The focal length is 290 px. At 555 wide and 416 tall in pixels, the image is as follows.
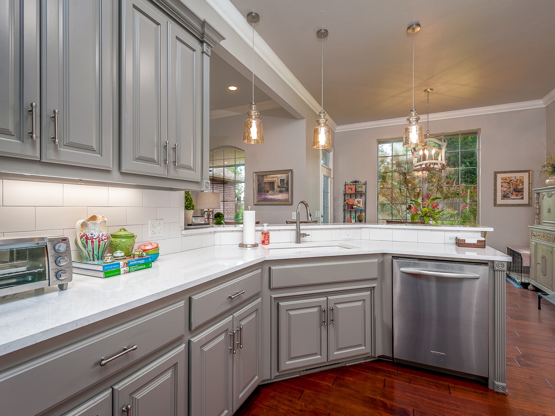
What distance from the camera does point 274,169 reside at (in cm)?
491

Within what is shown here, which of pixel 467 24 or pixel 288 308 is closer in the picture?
pixel 288 308

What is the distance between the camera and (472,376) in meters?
2.00

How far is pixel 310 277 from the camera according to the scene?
77.4 inches

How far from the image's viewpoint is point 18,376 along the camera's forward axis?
0.68 meters

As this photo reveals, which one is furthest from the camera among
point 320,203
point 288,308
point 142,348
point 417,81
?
point 320,203

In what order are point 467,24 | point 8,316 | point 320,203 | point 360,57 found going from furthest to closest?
point 320,203 → point 360,57 → point 467,24 → point 8,316

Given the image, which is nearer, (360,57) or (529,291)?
(360,57)

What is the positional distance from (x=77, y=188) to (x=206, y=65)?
1.11 meters

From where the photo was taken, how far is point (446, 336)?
201 cm

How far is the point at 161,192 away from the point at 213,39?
3.59 feet

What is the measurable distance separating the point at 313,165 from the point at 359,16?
8.62ft

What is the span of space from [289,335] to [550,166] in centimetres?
446

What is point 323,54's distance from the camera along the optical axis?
331cm

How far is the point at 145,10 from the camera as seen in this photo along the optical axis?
1462 mm

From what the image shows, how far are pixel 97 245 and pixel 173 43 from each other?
118 centimetres

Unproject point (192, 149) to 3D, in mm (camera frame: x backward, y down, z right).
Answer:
(-1796, -366, -531)

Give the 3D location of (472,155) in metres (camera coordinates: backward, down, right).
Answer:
(-5.27, -0.96, 3.56)

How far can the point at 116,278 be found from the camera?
1286mm

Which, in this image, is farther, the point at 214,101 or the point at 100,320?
the point at 214,101

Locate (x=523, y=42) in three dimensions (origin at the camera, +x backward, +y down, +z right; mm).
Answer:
(-3109, -1779, 2656)

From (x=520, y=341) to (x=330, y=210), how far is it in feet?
12.6

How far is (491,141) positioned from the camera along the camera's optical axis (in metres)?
5.07
